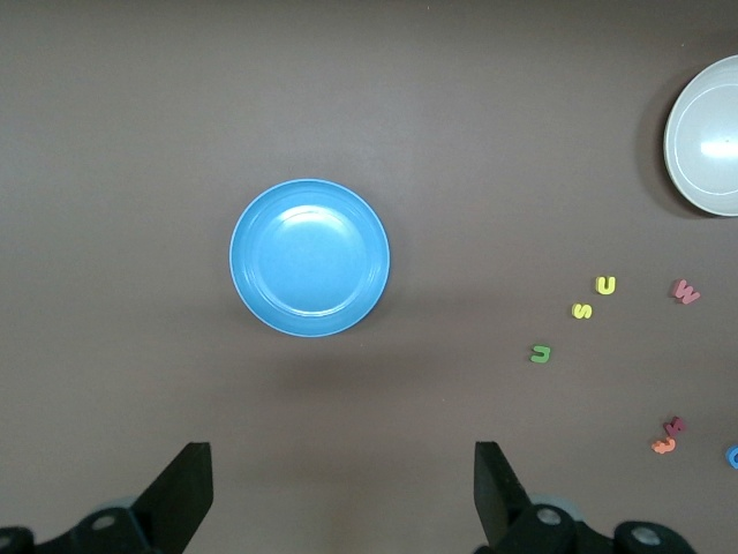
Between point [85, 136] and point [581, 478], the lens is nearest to point [85, 136].
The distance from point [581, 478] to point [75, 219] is 77.8 centimetres.
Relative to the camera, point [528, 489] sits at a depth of 64.6 centimetres.
